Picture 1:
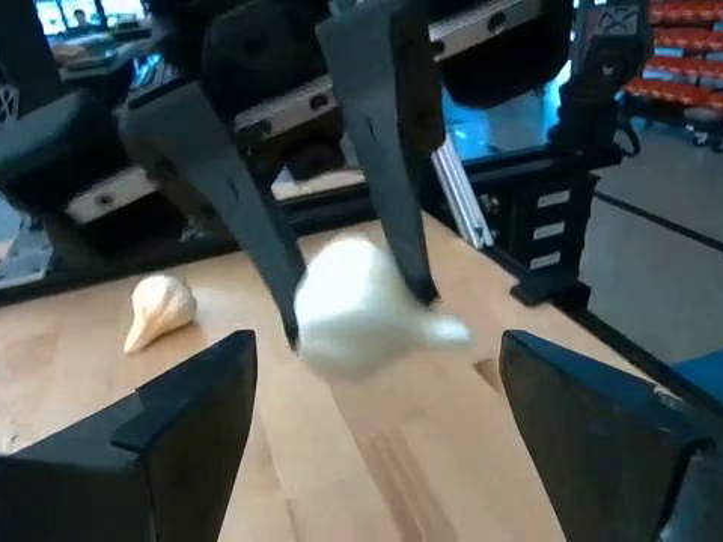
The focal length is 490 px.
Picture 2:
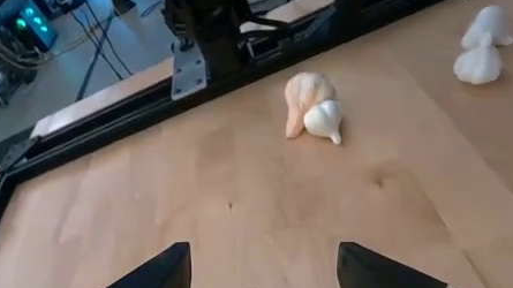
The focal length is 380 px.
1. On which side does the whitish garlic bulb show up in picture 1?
Left.
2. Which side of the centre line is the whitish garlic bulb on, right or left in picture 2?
Right.
